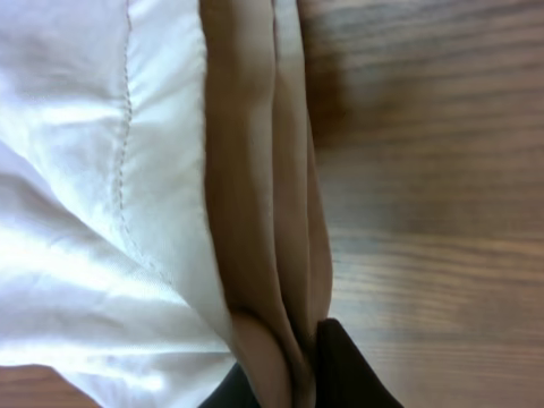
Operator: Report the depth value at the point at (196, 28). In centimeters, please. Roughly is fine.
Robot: 19 centimetres
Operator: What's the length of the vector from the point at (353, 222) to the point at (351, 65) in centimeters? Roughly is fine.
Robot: 9 centimetres
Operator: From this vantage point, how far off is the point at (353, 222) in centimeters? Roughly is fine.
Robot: 22 centimetres
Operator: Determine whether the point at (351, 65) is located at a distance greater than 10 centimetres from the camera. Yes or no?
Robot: Yes
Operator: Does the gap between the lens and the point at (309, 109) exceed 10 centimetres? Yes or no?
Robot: Yes
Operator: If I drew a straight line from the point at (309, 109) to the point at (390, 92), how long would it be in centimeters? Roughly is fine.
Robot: 4 centimetres
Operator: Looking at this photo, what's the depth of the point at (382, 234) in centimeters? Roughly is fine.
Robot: 21 centimetres
